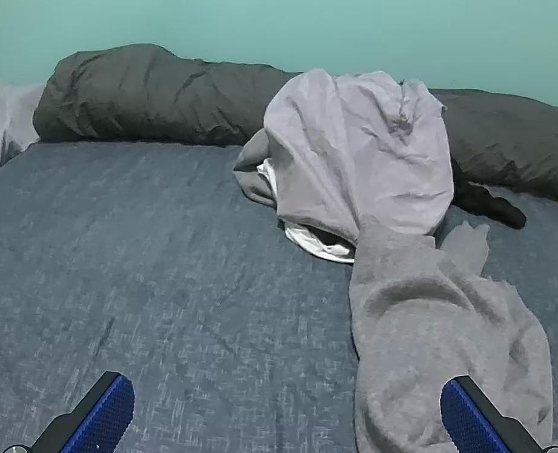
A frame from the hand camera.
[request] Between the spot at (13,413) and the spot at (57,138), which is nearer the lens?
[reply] The spot at (13,413)
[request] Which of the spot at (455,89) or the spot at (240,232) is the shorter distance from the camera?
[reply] The spot at (240,232)
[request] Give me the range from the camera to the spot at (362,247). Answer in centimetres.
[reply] Approx. 55.5 centimetres
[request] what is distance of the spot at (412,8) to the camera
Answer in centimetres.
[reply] Approx. 98.4 centimetres
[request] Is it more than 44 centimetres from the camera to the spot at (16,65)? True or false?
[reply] True
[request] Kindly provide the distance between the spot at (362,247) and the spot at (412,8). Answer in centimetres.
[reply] Approx. 90.2 centimetres
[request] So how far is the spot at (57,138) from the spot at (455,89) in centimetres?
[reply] Approx. 121.1 centimetres
